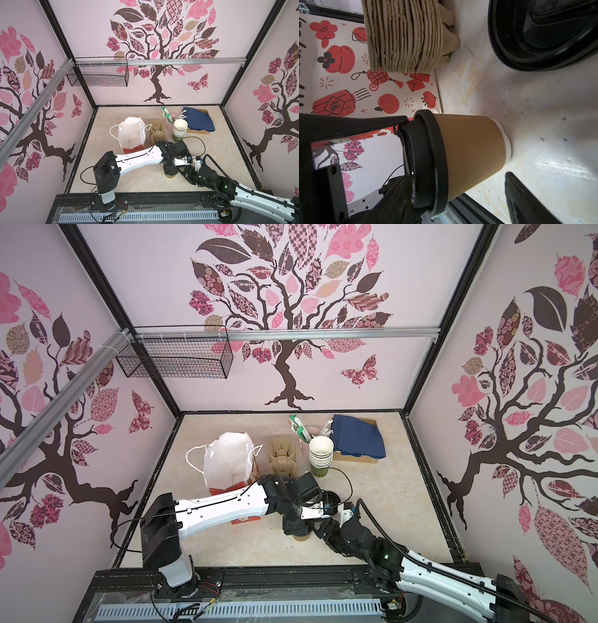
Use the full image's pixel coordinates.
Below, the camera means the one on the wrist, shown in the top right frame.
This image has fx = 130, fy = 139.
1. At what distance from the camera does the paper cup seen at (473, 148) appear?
11.7 cm.
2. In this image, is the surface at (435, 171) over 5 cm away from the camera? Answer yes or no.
Yes.
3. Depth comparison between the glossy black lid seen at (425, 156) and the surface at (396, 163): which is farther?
The surface at (396, 163).
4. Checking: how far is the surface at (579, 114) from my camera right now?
8.8 cm.
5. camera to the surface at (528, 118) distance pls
12.3 cm.
